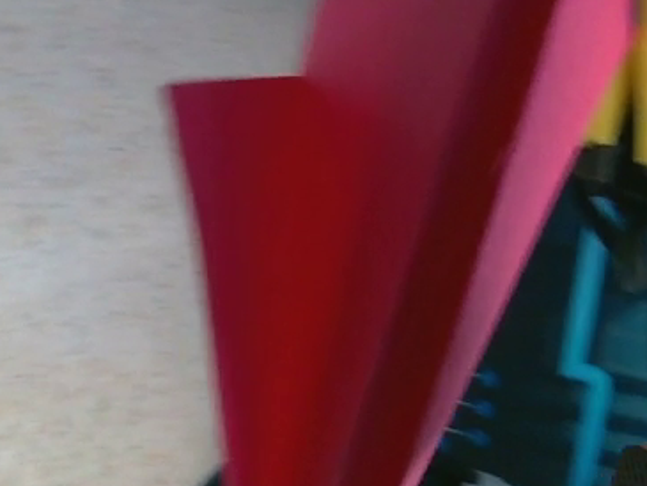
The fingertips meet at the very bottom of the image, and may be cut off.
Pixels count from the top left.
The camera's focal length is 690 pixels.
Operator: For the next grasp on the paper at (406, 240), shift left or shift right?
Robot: Right.
